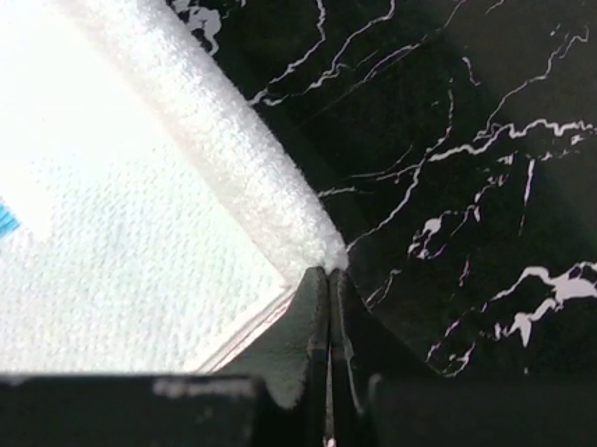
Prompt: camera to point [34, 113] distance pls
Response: 23.6cm

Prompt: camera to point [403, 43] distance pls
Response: 22.9cm

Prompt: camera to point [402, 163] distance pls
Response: 23.1cm

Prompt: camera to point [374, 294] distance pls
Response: 23.5cm

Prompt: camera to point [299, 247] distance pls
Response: 14.6cm

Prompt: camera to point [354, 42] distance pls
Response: 23.3cm

